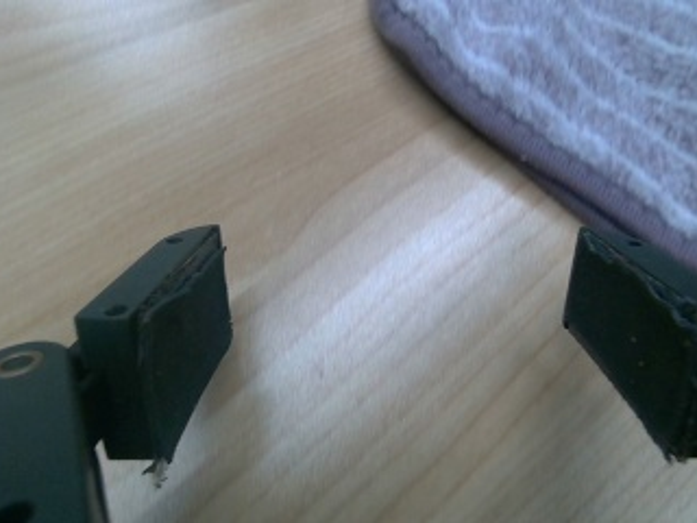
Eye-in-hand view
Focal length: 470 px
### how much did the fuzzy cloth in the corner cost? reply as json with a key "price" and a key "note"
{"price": null, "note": "can't tell the price from a photo"}

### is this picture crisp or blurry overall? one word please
blurry

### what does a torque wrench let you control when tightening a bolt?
how much turning force is applied

### closest to cam between the surface at column 40, row 325 and the surface at column 406, row 107?
surface at column 40, row 325

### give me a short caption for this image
open gripper over a wood-grain surface near a cloth

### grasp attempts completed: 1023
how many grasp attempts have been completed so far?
1023 grasp attempts

### Between the towel @ column 650, row 99 and the surface at column 40, row 325, what's the distance? [inches]
6.6

